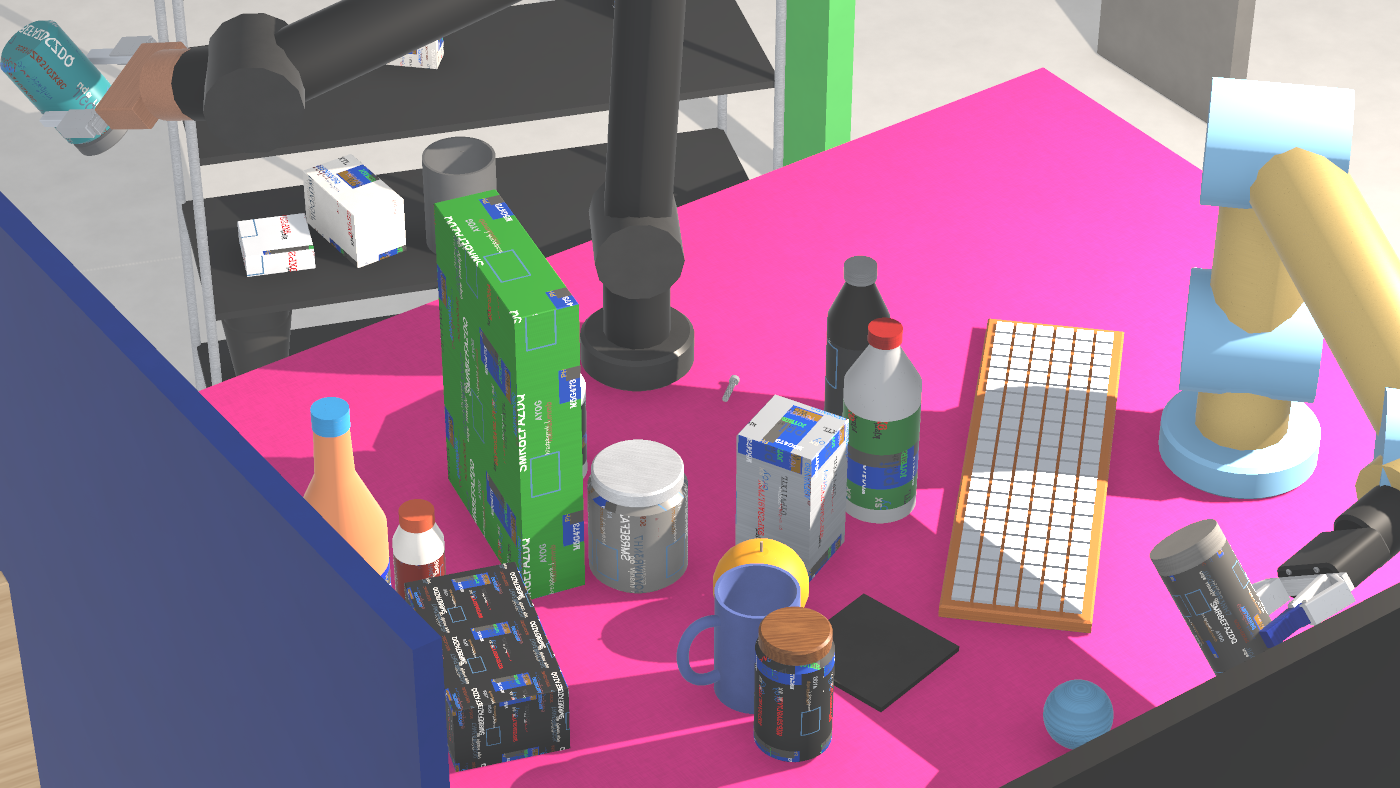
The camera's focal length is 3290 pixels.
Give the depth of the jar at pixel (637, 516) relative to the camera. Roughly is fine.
I'd say 2.8 m.
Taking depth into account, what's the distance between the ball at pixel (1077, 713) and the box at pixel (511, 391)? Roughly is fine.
That's roughly 0.5 m.
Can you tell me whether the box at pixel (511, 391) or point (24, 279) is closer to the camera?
Point (24, 279), it seems.
